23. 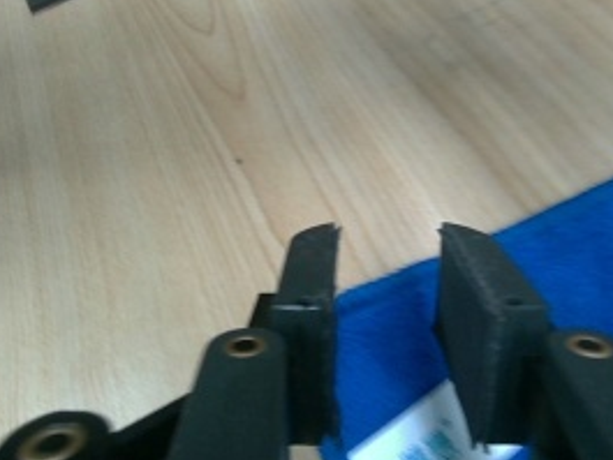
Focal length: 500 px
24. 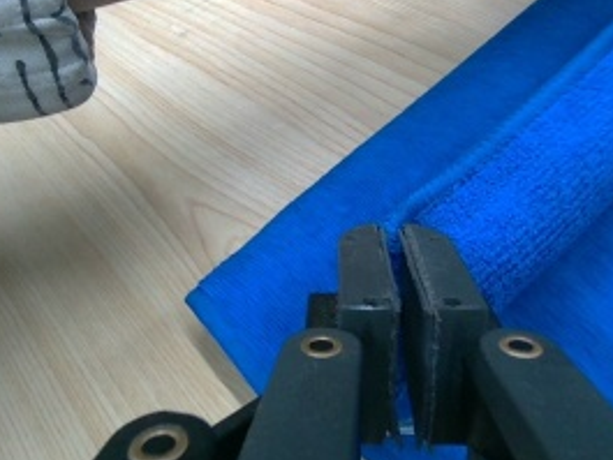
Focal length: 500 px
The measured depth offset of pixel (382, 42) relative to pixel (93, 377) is 8 centimeters.
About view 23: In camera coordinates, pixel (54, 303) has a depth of 16 centimeters.
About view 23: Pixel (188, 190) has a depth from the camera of 17 centimeters.
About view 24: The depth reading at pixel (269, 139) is 22 centimeters.
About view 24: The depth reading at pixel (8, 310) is 20 centimeters.
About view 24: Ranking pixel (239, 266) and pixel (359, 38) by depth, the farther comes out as pixel (359, 38).
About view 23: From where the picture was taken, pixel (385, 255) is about 14 centimeters away.
